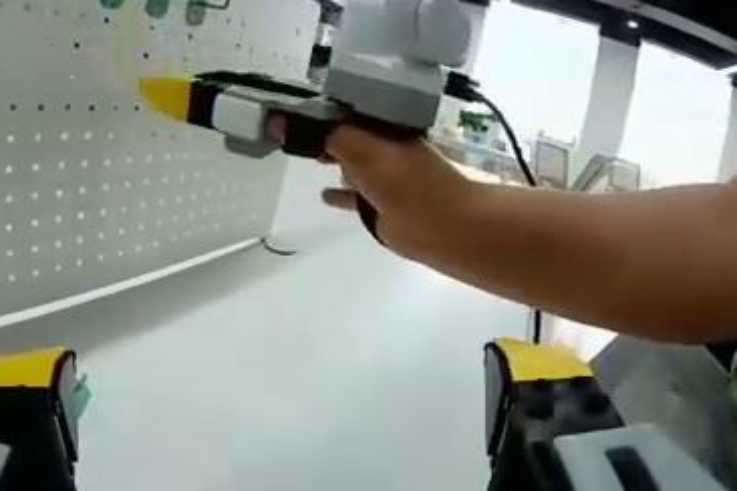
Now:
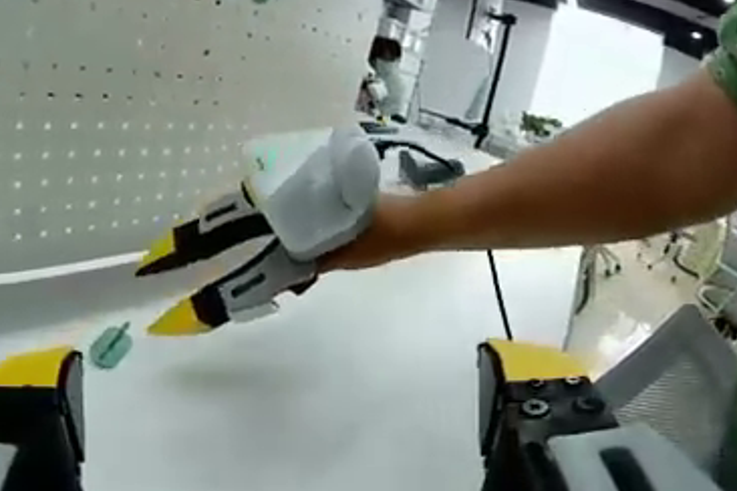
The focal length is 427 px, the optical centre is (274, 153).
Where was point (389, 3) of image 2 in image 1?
[321, 9]
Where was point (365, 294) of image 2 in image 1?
[320, 316]
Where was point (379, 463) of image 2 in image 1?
[357, 490]
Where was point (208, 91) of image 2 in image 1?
[145, 122]
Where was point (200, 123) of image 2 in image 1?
[138, 156]
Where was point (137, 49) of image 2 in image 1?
[70, 83]
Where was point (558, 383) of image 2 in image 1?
on the gripper
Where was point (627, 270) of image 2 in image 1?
hidden
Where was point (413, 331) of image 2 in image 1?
[373, 349]
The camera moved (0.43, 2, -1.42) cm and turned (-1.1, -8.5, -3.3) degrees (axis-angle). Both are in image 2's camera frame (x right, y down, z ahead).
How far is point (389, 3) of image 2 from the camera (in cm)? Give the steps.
In image 1: (321, 9)
Lens distortion: too large to triangulate
Depth ≈ 445.1 cm
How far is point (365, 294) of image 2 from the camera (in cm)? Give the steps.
In image 1: (320, 316)
Lens distortion: too large to triangulate
Depth ≈ 48.4 cm
